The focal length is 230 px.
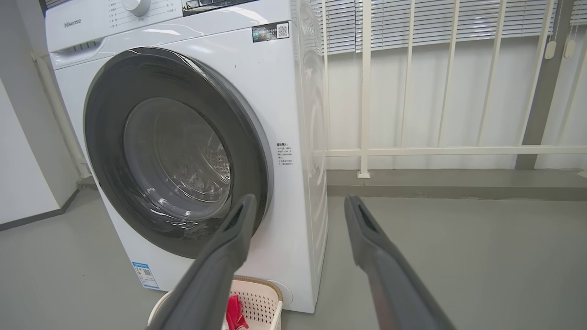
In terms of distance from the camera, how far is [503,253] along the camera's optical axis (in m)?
0.802

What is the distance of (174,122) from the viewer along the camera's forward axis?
0.553 metres

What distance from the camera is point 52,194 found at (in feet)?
5.027

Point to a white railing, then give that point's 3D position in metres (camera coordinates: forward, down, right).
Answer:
[365, 91], at (1.253, -0.516, 0.417)

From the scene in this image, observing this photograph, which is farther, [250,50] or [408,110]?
[408,110]

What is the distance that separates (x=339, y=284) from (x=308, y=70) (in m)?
0.665

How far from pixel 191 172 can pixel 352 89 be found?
115.6 cm

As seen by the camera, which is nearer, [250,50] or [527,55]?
[250,50]

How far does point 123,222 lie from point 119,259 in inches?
19.00

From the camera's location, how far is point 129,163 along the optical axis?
59.5cm

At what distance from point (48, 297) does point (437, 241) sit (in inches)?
61.55

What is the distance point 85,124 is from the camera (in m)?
0.531

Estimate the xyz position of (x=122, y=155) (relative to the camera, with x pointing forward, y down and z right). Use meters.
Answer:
(0.581, -0.074, -0.437)

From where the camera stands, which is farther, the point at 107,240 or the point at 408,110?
the point at 408,110

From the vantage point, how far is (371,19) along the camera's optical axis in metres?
1.159

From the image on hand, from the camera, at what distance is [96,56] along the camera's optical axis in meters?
0.497

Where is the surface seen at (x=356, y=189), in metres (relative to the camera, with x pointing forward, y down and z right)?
(1.330, 0.034, 0.385)

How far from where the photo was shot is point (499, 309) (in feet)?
2.004
